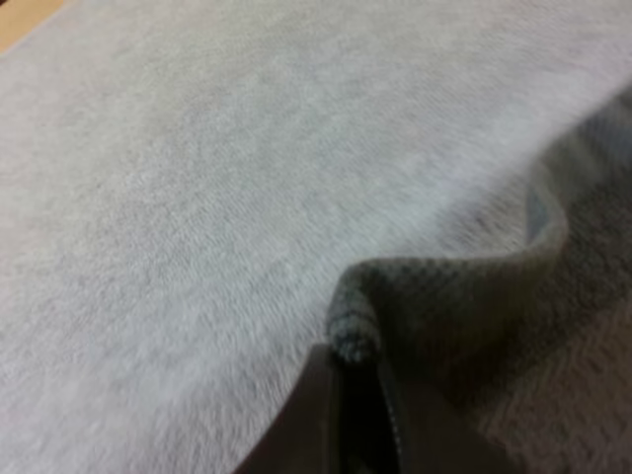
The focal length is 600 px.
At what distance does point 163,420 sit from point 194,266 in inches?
2.55

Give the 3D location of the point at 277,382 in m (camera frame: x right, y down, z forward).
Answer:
(-0.020, 0.054, 0.239)

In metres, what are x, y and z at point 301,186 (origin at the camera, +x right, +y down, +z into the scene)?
(-0.011, -0.026, 0.258)

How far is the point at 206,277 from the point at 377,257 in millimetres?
75

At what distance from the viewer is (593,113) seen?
23.4cm

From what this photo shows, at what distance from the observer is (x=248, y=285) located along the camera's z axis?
0.25 meters

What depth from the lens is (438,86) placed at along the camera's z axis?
0.25 metres

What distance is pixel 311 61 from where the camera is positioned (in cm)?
27.2

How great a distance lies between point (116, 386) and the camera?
257 mm

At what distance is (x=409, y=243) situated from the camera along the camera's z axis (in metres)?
0.24

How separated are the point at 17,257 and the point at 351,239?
6.34 inches

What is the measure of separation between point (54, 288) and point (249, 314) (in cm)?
9.6

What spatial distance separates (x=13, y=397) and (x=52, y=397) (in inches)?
0.78

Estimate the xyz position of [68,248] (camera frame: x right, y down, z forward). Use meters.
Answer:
(-0.120, 0.000, 0.280)

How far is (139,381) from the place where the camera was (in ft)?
0.84

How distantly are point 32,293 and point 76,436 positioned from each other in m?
0.07

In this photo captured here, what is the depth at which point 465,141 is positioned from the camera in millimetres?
245

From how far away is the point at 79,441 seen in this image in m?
0.25
